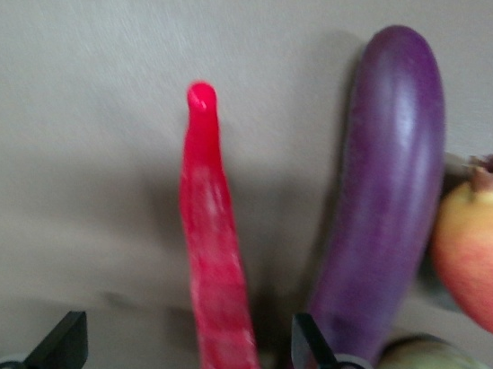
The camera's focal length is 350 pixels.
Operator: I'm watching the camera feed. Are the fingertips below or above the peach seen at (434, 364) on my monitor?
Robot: above
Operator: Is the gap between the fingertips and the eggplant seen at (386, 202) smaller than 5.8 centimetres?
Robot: no
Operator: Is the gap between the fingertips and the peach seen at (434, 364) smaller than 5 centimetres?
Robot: no
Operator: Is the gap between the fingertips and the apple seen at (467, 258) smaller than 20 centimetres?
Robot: yes
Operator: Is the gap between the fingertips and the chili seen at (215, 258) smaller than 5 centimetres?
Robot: yes
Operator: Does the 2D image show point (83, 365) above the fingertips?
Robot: no
